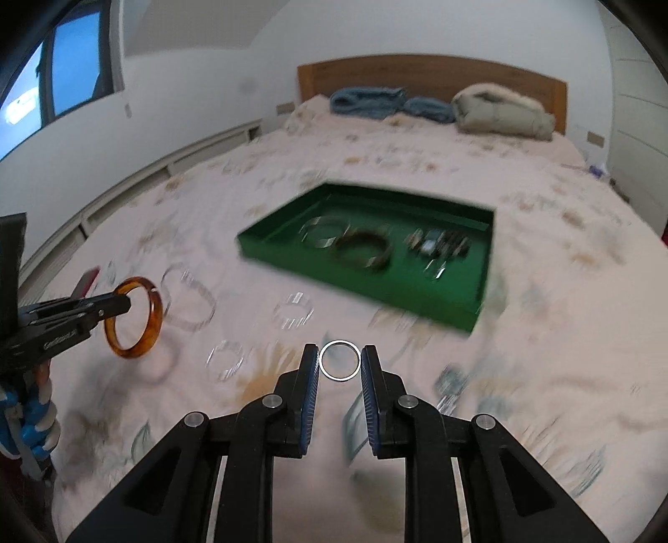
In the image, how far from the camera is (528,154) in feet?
2.454

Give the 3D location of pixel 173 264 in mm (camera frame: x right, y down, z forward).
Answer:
(-271, -33, 355)

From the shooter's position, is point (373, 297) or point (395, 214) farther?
point (395, 214)

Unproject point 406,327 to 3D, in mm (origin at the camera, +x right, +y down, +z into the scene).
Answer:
(58, 38, 221)

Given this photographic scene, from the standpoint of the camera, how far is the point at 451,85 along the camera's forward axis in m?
1.123

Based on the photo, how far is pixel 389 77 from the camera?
1.237 m

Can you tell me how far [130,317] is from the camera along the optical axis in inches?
10.75

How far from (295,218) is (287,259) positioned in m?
0.145

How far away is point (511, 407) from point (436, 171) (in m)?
0.533

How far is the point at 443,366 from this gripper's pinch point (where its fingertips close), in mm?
105

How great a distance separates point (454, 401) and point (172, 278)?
384 millimetres

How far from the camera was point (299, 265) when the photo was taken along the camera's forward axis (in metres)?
0.278

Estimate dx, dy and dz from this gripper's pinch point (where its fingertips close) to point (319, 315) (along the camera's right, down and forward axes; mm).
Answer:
(-21, -7, 114)

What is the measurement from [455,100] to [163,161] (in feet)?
5.543

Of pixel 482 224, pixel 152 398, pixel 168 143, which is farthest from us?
pixel 168 143

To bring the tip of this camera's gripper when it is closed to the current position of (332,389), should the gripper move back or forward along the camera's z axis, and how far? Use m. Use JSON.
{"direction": "forward", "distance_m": 0.057}

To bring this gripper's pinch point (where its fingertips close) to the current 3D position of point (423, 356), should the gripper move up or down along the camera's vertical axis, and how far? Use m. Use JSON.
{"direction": "down", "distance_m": 0.022}

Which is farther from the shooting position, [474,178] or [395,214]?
[474,178]

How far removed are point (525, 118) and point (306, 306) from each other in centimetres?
131.5

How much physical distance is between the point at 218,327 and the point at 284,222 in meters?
0.205

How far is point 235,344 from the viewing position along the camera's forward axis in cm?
22.7

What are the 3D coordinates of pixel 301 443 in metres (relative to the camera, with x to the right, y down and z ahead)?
(-0.011, 0.044, 0.062)

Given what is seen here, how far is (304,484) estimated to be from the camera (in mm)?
132

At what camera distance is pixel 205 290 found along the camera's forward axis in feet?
0.966

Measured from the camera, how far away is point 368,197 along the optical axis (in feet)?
1.389

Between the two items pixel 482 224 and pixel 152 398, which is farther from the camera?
pixel 482 224

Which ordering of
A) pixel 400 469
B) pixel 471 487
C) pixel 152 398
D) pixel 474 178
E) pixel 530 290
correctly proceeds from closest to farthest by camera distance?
1. pixel 471 487
2. pixel 400 469
3. pixel 152 398
4. pixel 530 290
5. pixel 474 178
